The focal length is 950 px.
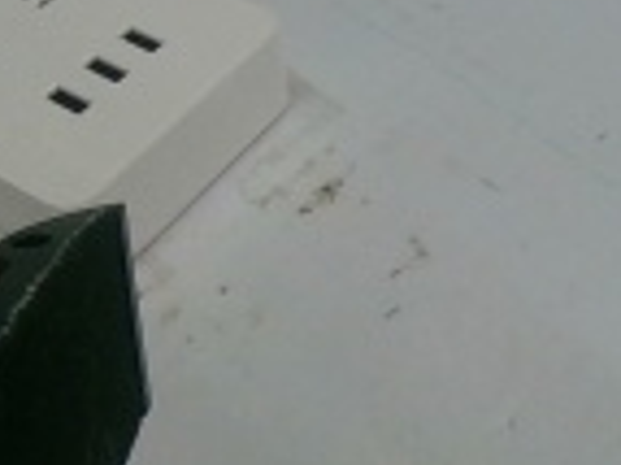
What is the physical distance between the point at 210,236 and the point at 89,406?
0.534 feet

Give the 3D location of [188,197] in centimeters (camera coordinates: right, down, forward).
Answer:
(-3.2, -0.9, 26.4)

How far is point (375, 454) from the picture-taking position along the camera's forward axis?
0.710ft

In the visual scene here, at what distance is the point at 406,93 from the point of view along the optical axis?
29.2cm

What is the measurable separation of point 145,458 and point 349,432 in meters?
0.048

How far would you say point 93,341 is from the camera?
0.335 ft

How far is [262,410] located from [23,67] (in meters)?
0.115

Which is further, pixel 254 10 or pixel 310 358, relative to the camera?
pixel 254 10

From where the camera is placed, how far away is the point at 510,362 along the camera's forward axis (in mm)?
229

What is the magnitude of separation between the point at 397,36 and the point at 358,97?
0.031m

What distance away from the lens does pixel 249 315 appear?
244 mm

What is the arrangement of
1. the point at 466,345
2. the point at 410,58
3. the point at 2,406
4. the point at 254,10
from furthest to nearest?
the point at 410,58 → the point at 254,10 → the point at 466,345 → the point at 2,406

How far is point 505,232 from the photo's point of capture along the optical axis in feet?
0.835

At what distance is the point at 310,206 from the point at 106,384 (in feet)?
0.541

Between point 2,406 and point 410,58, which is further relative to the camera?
point 410,58

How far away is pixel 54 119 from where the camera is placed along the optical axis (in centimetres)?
25.2

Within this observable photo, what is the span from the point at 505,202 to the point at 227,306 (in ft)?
0.269

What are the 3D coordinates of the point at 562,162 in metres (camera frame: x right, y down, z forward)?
(0.073, -0.020, 0.269)

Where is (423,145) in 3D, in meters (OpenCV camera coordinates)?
(0.034, -0.025, 0.278)

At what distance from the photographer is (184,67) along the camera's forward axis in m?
0.260

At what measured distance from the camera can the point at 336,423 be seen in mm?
222

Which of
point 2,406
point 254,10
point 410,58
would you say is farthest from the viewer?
point 410,58

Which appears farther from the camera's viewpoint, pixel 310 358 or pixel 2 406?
pixel 310 358
